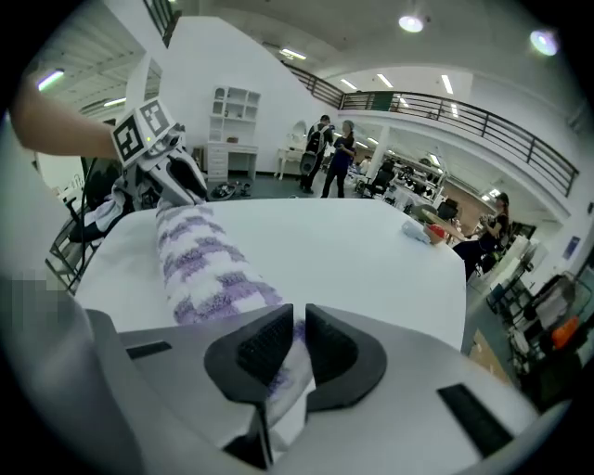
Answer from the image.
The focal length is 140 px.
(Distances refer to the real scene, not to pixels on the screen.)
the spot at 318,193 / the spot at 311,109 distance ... 2.47m
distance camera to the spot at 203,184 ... 0.25m
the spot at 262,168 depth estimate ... 3.54m
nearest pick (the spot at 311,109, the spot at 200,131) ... the spot at 200,131
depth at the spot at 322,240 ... 0.32m
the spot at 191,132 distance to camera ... 2.36m
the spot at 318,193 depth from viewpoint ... 3.37m
